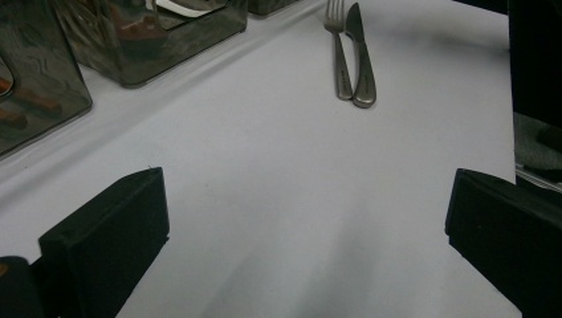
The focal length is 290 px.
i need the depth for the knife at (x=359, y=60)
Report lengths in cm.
27.2 cm

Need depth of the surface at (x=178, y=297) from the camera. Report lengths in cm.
12.0 cm

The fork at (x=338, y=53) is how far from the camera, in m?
0.279 m

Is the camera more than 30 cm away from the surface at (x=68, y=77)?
no

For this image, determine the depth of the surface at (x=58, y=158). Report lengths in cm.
16.0 cm

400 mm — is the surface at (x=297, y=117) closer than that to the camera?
yes

